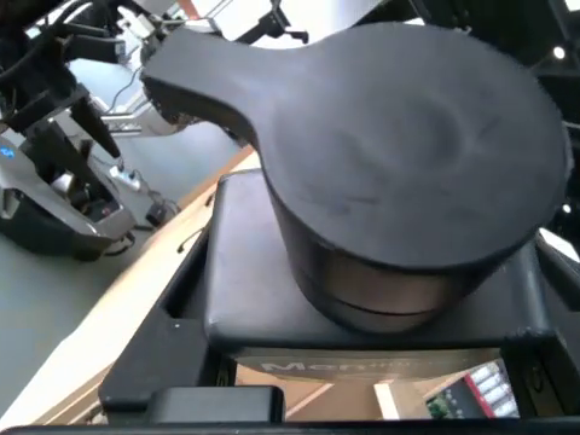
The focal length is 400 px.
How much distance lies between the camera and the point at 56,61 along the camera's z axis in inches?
16.16

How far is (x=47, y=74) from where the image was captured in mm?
403

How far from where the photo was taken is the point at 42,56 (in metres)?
0.400

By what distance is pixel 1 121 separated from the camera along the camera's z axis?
39.9cm

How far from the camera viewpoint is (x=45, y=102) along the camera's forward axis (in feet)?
1.283

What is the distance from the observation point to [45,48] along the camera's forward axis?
0.401m

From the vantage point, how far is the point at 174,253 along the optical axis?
1.127 metres

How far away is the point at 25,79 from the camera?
1.288 feet
